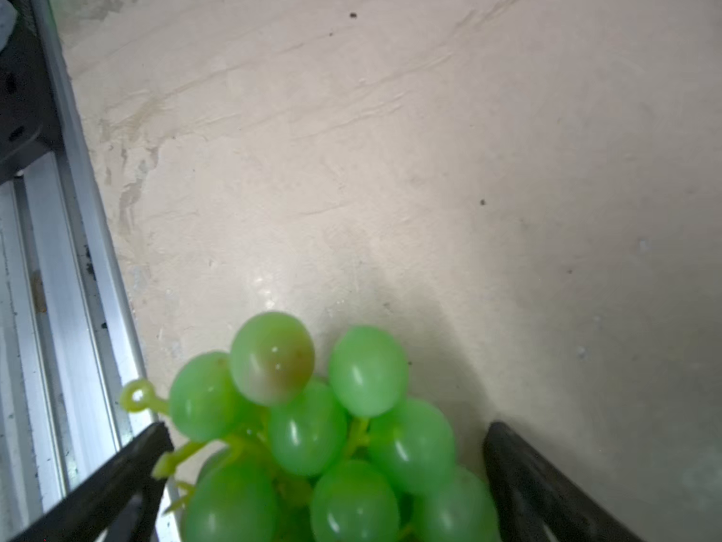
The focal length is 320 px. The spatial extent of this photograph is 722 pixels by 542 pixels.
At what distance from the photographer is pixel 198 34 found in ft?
0.50

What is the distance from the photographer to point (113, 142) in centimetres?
15.0

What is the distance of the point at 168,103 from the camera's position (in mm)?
148

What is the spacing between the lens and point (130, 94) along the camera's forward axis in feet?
0.51

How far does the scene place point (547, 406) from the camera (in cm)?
10.4

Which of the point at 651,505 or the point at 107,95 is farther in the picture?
the point at 107,95

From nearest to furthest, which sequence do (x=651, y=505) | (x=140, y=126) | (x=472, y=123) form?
1. (x=651, y=505)
2. (x=472, y=123)
3. (x=140, y=126)

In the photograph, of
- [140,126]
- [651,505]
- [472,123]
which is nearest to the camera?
[651,505]

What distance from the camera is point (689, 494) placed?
96mm

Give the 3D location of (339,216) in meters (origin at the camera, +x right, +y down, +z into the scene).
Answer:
(-0.009, -0.020, 0.124)

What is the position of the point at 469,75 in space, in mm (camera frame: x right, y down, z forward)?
(41, -70, 127)

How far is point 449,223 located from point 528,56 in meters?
0.07

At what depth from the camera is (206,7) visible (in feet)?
0.51

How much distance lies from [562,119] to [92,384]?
0.21 meters

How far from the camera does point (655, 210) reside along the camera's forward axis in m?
0.11

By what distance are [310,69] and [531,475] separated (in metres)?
0.15

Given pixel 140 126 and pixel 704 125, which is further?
pixel 140 126

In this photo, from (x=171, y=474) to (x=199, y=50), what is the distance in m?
0.17

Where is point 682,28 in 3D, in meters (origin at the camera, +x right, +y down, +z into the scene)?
(0.106, -0.076, 0.118)

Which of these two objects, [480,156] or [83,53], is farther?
[83,53]

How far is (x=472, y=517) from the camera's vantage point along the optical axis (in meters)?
0.08

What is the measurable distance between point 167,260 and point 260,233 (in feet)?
0.15

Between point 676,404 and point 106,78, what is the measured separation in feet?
0.88
